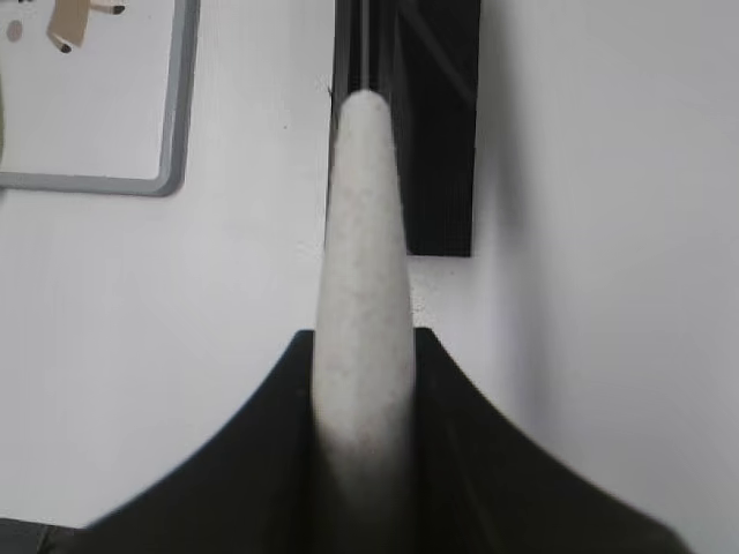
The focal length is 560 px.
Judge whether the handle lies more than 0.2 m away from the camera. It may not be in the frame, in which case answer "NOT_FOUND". nope
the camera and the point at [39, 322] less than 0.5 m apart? yep
